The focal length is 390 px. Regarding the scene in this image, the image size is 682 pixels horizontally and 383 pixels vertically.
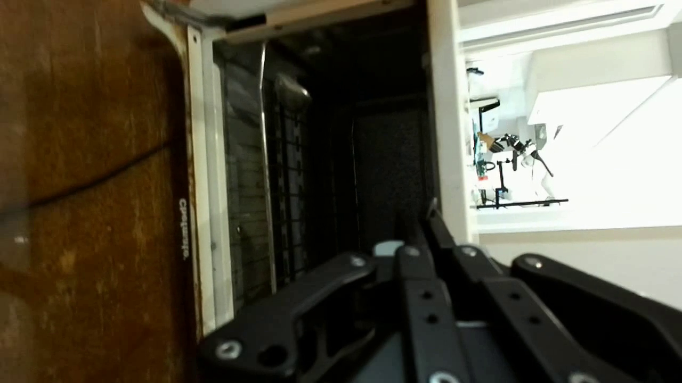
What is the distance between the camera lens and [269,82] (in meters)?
0.32

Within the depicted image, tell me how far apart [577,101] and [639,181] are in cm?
83.4

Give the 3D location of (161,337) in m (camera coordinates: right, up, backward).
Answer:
(-0.120, -0.095, -0.257)

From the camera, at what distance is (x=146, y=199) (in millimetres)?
254

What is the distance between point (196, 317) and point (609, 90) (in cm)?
321.2

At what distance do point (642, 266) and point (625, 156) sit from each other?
7.244 feet

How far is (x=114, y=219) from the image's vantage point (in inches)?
9.11

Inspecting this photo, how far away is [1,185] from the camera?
17.9 cm

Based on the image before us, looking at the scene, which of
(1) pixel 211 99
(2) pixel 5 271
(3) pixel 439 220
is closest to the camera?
(3) pixel 439 220

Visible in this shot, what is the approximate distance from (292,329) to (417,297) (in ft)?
0.10

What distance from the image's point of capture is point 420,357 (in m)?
0.07

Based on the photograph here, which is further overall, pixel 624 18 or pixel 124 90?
pixel 624 18

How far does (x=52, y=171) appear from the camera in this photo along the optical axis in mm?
200

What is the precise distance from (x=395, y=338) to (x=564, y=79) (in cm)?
318.6

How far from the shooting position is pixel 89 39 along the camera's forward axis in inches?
8.81

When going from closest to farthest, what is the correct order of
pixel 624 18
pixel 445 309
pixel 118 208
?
1. pixel 445 309
2. pixel 118 208
3. pixel 624 18

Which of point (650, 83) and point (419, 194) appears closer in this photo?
point (419, 194)

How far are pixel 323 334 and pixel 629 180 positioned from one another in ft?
12.32

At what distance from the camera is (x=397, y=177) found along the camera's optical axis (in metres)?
0.44

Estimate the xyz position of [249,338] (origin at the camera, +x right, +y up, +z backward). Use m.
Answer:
(-0.021, -0.033, -0.088)

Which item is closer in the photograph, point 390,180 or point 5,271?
point 5,271

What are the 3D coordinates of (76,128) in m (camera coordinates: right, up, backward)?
(-0.146, 0.035, -0.214)

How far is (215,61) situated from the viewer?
0.888 ft
